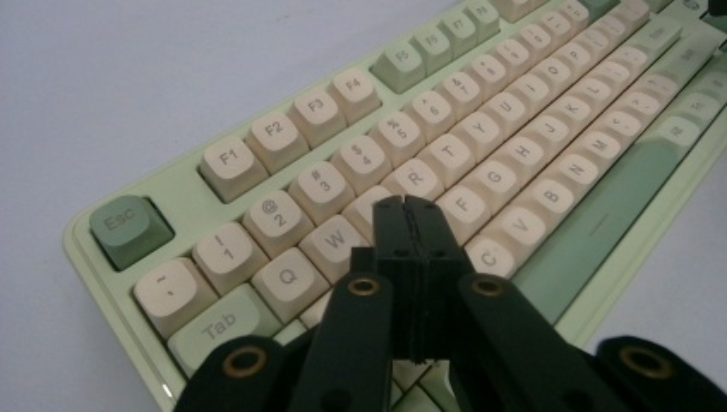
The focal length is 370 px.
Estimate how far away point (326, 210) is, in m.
0.126
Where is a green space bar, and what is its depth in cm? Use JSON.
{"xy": [556, 272], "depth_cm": 12.2}
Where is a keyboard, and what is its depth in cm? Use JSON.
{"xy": [534, 114], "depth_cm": 16.3}
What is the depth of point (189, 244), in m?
0.120
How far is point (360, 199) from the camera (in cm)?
12.9
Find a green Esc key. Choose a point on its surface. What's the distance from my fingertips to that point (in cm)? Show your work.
Where the fingertips would meet: pixel (395, 231), depth: about 11.4 cm
Green Esc key: pixel (129, 229), depth: about 11.2 cm
Forward = object depth - fingertip depth = 11.2 - 11.4 = -0.2 cm
Right of the fingertips: about -8.0 cm
Down from the fingertips: about -0.1 cm
Straight-line distance = sqrt(forward^2 + right^2 + down^2) = sqrt((-0.2)^2 + (-8.0)^2 + (-0.1)^2) = 8.0 cm
